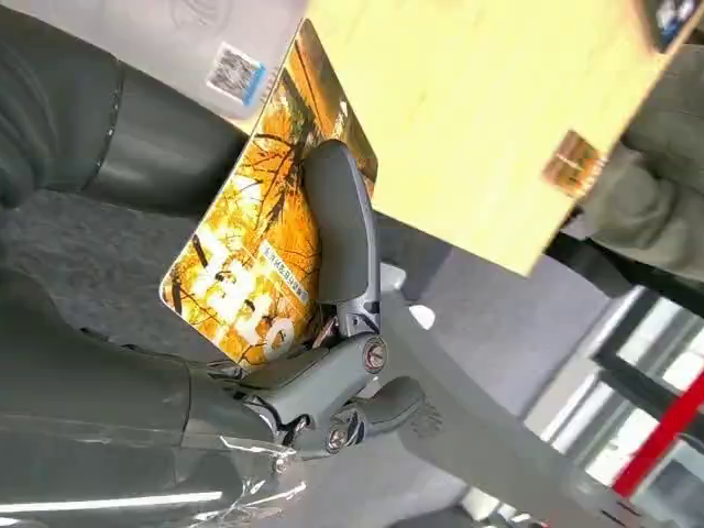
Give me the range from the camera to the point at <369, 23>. 30.3 centimeters
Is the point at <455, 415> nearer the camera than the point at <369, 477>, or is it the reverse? the point at <455, 415>
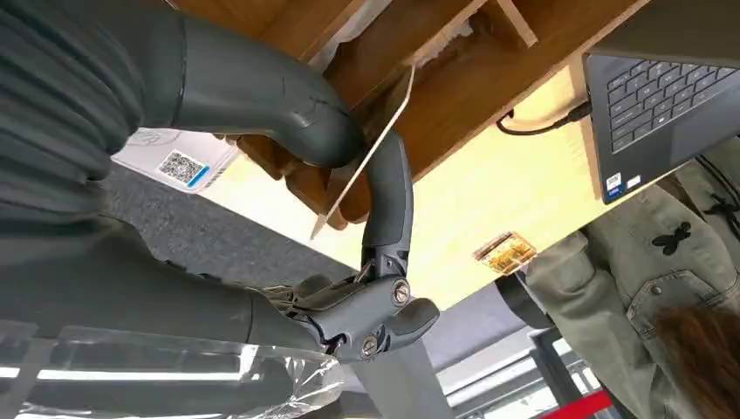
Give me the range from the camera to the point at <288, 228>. 35.9 centimeters
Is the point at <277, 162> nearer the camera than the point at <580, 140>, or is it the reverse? the point at <277, 162>
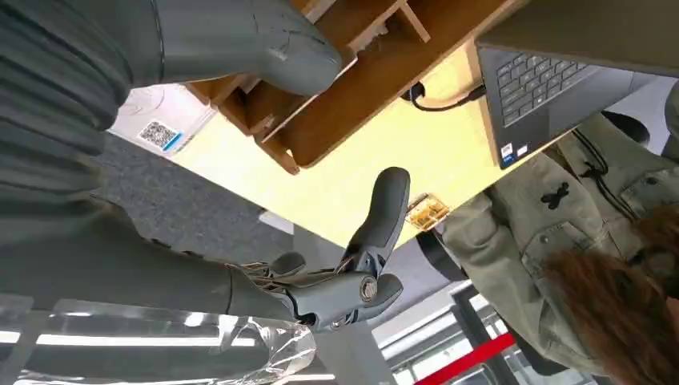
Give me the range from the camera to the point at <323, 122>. 20.2 centimeters
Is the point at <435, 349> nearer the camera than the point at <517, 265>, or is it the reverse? the point at <517, 265>
